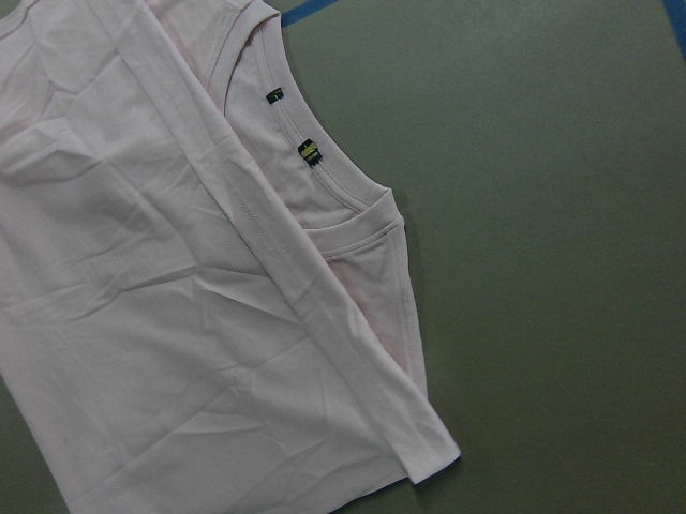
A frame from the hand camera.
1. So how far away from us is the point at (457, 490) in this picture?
around 30.7 centimetres
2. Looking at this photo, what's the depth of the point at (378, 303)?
around 32.5 centimetres
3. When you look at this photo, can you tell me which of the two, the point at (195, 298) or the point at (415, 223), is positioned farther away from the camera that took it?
the point at (195, 298)
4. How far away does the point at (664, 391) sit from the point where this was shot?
around 27.3 centimetres
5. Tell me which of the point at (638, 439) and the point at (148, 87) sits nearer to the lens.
the point at (638, 439)
